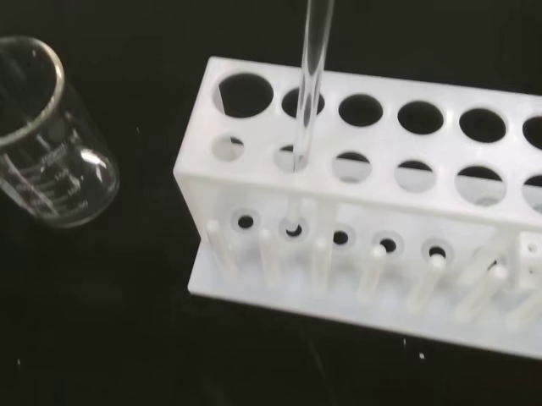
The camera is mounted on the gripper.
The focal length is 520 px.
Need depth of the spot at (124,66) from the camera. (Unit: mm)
387
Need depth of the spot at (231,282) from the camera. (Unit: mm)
302
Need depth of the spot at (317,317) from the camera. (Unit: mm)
295
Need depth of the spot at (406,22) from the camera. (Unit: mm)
394
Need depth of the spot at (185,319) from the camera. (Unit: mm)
298
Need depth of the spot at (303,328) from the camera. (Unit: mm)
293
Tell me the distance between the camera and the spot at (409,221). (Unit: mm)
313
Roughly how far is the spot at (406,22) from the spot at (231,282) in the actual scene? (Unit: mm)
241
